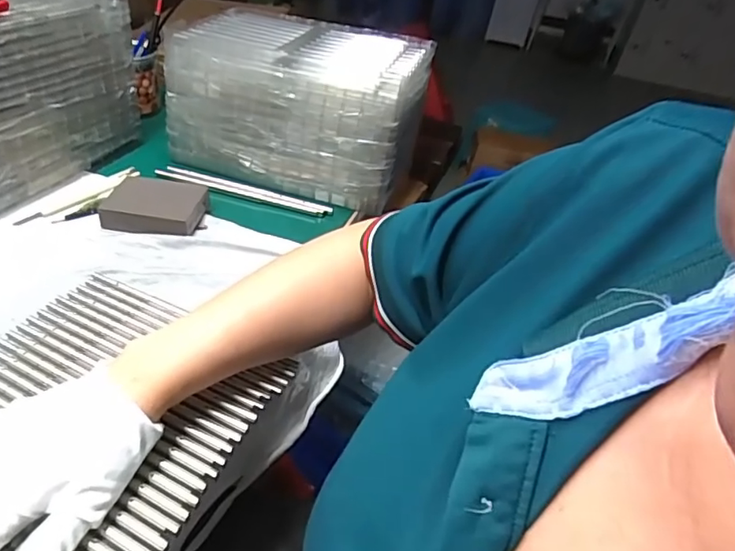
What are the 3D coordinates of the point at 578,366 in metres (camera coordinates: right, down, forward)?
(0.072, 0.031, 0.212)

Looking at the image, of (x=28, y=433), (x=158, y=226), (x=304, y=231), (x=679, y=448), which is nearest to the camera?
(x=679, y=448)

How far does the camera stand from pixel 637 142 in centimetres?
25.8

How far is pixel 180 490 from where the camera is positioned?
13.27 inches

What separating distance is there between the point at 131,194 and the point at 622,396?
1.680 ft

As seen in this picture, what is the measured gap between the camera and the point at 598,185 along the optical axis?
0.26m

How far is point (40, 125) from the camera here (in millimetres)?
513

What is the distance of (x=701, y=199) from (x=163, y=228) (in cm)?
44.1

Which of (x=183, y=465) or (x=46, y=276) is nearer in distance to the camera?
(x=183, y=465)

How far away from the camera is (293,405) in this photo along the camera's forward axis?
20.33 inches

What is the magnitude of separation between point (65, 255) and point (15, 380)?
0.513 feet

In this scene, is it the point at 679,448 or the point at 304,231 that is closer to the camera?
the point at 679,448

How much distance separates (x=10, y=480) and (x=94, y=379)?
0.234ft

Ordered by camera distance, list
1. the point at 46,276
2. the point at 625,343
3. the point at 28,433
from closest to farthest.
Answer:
1. the point at 625,343
2. the point at 28,433
3. the point at 46,276

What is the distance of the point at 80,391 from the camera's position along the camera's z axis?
0.33 meters

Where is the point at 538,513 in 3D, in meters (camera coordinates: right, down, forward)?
(0.058, 0.084, 0.215)

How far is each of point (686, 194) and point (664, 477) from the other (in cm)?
11.1

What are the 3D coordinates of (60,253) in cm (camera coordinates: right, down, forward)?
(-30.1, -2.1, 49.0)

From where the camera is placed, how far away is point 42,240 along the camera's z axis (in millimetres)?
502

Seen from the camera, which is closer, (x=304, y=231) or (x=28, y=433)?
(x=28, y=433)

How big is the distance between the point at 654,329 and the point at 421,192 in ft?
5.59

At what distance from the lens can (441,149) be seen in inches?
89.94

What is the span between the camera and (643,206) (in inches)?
9.71
